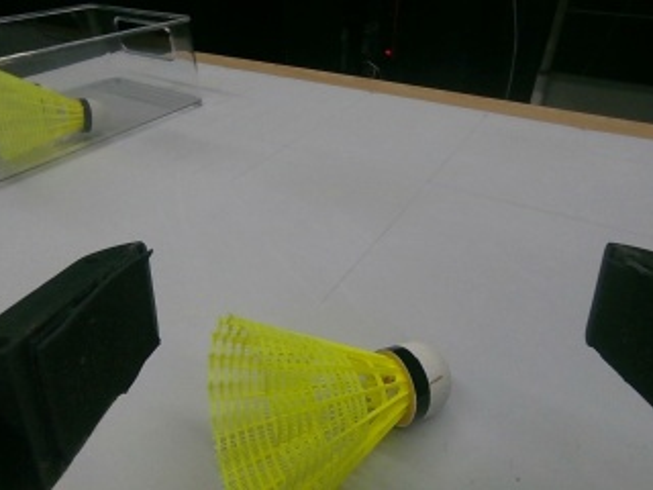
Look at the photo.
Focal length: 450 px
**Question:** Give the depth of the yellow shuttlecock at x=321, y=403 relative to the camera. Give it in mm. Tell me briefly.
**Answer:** Relative to the camera, the yellow shuttlecock at x=321, y=403 sits at a depth of 116mm.

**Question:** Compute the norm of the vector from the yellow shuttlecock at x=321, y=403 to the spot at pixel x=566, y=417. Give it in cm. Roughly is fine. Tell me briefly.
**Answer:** The yellow shuttlecock at x=321, y=403 and the spot at pixel x=566, y=417 are 10cm apart.

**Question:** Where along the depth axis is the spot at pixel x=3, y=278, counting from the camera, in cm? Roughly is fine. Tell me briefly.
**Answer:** In this image, the depth of the spot at pixel x=3, y=278 is roughly 23cm.

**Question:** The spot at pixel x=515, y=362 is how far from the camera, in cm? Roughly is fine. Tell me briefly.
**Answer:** The estimated depth of the spot at pixel x=515, y=362 from the camera is 18cm.

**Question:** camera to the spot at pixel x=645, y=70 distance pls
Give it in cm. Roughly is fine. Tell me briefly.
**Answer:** Looking through the camera, the spot at pixel x=645, y=70 is about 122cm away.

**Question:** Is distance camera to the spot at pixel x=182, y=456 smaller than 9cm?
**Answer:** no

